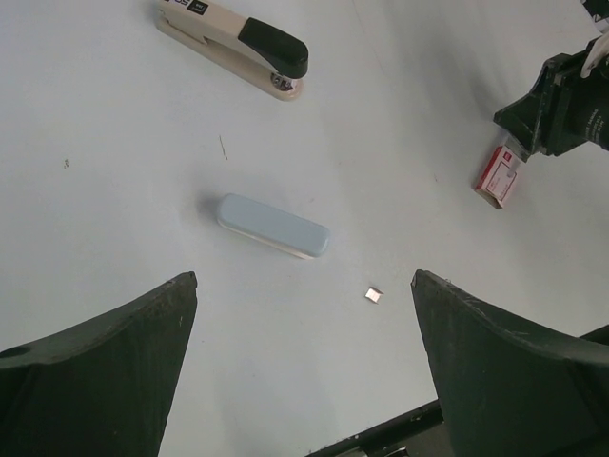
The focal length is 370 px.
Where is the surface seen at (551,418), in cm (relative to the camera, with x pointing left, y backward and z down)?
(-4.5, -6.9, 3.5)

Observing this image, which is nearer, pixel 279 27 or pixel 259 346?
pixel 259 346

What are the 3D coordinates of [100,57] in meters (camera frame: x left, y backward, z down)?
(0.193, -0.342, -0.162)

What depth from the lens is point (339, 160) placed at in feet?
1.305

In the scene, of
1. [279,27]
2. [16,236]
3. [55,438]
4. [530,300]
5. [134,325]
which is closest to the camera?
[55,438]

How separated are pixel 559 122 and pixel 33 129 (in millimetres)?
488

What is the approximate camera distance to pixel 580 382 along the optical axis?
6.1 cm

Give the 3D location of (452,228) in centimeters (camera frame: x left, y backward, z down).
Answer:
(-16.7, -42.9, -0.4)

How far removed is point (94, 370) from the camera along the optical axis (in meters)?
0.081

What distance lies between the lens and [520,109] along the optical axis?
1.330ft

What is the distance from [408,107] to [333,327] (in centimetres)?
26.1

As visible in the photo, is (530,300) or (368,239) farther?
(530,300)

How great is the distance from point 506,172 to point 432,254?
0.479 ft

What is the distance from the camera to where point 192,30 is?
13.75 inches

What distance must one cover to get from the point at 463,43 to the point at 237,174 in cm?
33.0

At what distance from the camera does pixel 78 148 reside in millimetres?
330

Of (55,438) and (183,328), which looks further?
(183,328)

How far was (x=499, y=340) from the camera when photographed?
0.086 meters

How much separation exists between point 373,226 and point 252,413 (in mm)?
223

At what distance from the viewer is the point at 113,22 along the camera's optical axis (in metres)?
0.348

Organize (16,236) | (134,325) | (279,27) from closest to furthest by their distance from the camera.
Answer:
1. (134,325)
2. (16,236)
3. (279,27)

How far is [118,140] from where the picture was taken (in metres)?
0.340

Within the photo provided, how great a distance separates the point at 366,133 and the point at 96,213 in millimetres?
281
